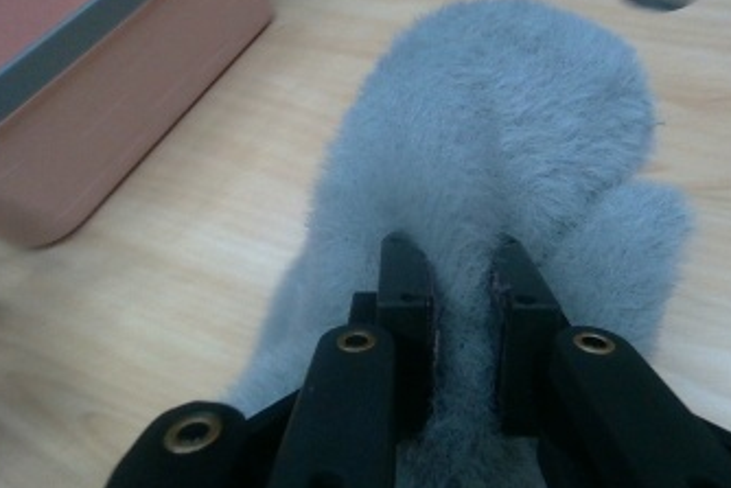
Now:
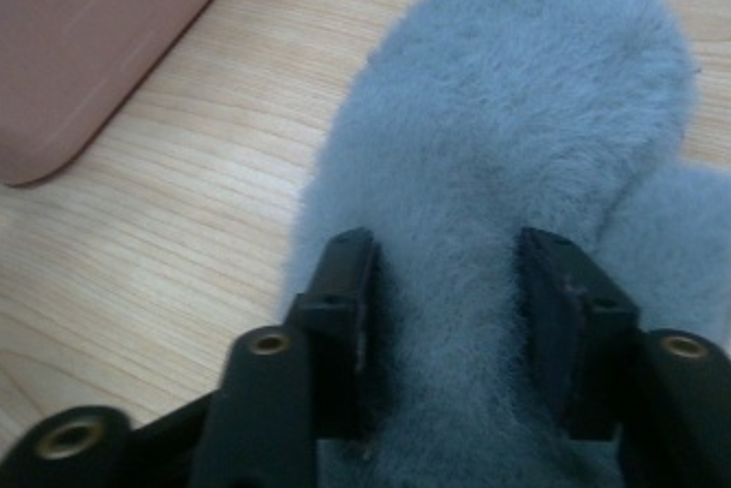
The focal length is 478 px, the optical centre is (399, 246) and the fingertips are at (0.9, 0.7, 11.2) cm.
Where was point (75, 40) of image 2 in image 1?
[88, 144]
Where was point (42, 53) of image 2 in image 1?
[64, 155]
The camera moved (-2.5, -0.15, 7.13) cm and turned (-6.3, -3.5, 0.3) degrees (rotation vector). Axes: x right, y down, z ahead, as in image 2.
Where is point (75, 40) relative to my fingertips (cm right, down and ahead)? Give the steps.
In image 1: (88, 144)
Lens distortion: small
With the camera's turn undone = (88, 144) rotated by (6.3, 3.5, -0.3) degrees = (119, 94)
Disparity in y = 94 - 40 = 54 px
Pixels from centre = 94 - 246 = -152 px
Depth = (focal length * move down - pixels from centre * move ahead) / disparity = (478 * (-0.15) - (-152) * 7.13) / 54 = (-71.7 - (-1083.76)) / 54 = 1012.06 / 54 = 18.7 cm
Right of the camera ~ -12.8 cm
Down from the camera ~ -8.2 cm
From the fingertips = (right, down, depth) - fingertips = (-12.8, -8.2, 18.7) - (0.9, 0.7, 11.2) = (-13.7, -8.9, 7.5) cm
Would the fingertips close on that exact spot? no
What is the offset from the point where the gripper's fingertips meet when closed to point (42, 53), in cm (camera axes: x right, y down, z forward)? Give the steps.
In image 1: (64, 155)
Lens distortion: small
With the camera's turn undone = (64, 155) rotated by (6.3, 3.5, -0.3) degrees = (97, 106)
Disparity in x = 97 - 42 = 55 px
Pixels from centre = 97 - 399 = -302 px
Depth = (focal length * move right - pixels from centre * move ahead) / disparity = (478 * (-2.5) - (-302) * 7.13) / 55 = (-1195 - (-2153.26)) / 55 = 958.26 / 55 = 17.4 cm
Right of the camera ~ -13.2 cm
Down from the camera ~ -7.1 cm
From the fingertips = (right, down, depth) - fingertips = (-13.2, -7.1, 17.4) - (0.9, 0.7, 11.2) = (-14.1, -7.8, 6.2) cm
Would the fingertips close on that exact spot? no
